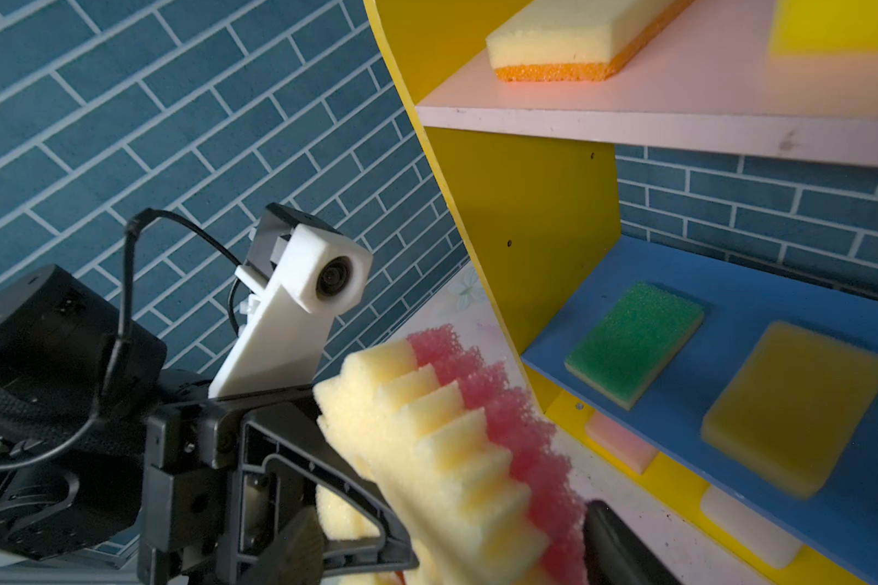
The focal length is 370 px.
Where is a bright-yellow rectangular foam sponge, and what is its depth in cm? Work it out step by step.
Pixel: (782, 418)
Endpoints: (751, 470), (833, 339)
Span in pixels = √((833 - 751)² + (470 - 339)²) = 155 px
True span ≈ 11.5 cm
Depth = focal length × true span / span in pixels = 370 × 11.5 / 155 = 27.5 cm
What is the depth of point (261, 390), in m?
0.159
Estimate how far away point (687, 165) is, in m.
0.507
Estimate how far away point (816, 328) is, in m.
0.313
